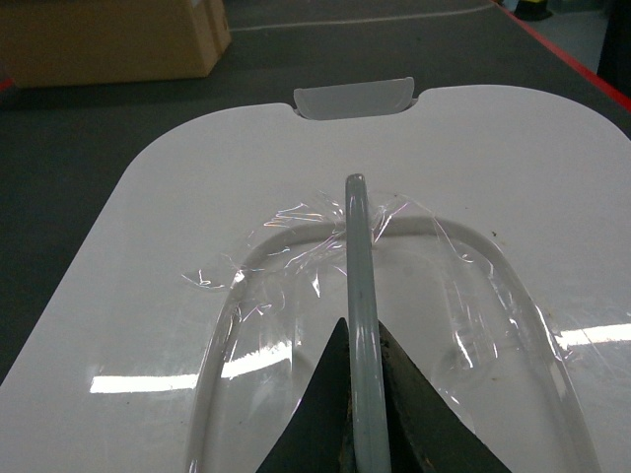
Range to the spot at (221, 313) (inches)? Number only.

5

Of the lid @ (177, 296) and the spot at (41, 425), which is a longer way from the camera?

lid @ (177, 296)

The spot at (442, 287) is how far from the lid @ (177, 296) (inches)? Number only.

4

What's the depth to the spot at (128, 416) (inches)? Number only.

4

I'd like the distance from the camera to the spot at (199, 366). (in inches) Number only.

5

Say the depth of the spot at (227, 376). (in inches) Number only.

5

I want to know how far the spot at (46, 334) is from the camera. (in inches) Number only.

5

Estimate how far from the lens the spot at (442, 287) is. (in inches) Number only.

5

